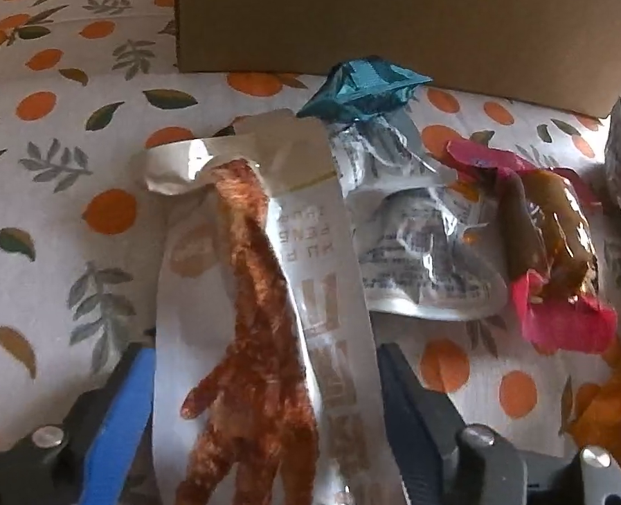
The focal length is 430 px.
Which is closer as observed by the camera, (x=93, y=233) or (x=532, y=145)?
(x=93, y=233)

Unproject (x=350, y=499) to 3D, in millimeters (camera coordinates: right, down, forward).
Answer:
(12, 66, 100)

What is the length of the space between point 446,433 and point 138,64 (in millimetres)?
206

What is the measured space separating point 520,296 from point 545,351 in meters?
0.041

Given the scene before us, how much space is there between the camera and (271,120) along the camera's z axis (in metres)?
0.160

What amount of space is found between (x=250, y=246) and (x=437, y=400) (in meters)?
0.071

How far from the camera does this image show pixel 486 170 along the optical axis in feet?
0.572

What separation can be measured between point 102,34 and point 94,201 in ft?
0.406

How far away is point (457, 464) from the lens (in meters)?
0.073

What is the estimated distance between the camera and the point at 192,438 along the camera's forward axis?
10.8 centimetres

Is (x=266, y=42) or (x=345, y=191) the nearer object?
(x=345, y=191)

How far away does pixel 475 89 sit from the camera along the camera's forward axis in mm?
223

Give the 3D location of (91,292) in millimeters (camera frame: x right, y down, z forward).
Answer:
(-72, 14, 127)

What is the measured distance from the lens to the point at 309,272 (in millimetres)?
132

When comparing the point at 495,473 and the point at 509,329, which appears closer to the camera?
the point at 495,473

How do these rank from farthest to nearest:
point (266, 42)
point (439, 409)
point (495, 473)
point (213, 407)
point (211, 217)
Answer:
point (266, 42) > point (211, 217) > point (213, 407) > point (439, 409) > point (495, 473)

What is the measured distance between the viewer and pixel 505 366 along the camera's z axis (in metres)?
0.144

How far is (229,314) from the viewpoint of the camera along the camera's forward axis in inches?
4.85

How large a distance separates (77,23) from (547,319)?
287mm

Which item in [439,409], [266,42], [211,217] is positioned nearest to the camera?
[439,409]

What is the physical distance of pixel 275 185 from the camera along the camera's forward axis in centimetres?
14.8

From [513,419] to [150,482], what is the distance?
0.404ft

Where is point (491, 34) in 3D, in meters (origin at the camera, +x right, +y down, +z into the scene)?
(0.097, -0.111, 0.186)
